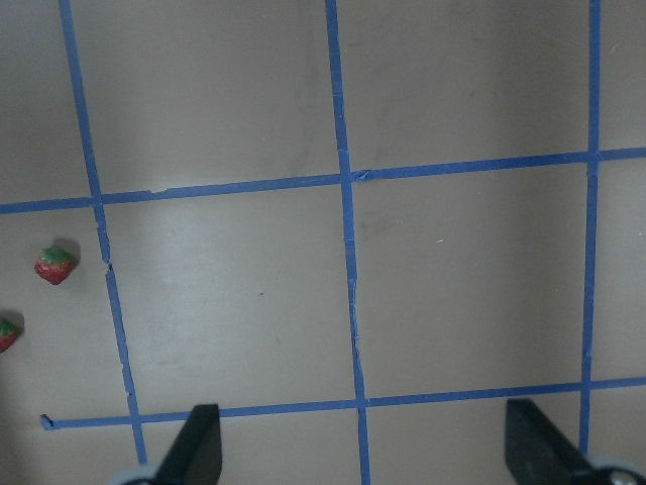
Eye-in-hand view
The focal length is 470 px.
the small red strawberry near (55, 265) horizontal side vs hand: left
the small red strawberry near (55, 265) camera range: 44.4 cm
